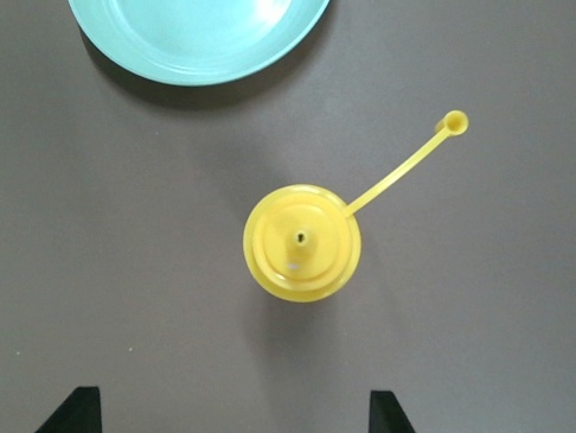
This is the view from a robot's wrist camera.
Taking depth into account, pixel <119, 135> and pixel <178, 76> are 0.063 meters apart.
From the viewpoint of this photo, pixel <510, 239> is 0.318 meters away.
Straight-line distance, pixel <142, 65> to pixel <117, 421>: 0.250 meters.
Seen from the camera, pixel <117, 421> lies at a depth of 0.308 meters.
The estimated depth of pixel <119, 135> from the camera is 0.336 meters.
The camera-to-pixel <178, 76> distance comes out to 0.320 meters.
